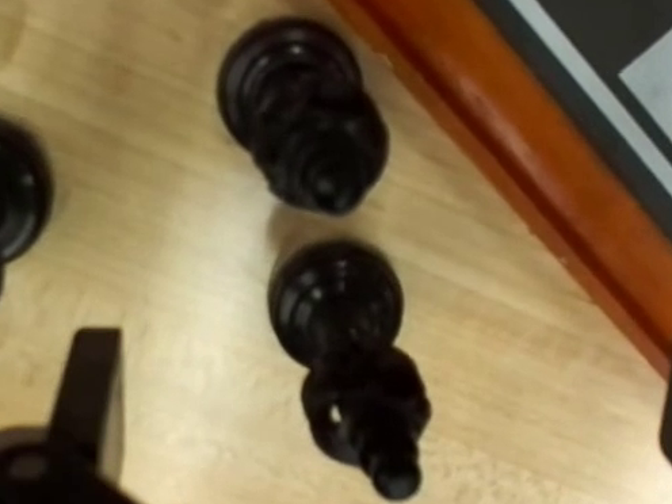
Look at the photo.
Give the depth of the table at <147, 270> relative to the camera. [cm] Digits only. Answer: 21
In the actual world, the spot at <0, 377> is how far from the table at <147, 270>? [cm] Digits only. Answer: 4
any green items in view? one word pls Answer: No
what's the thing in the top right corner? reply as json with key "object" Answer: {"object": "chessboard"}
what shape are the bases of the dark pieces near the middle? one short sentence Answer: Their bases are round.
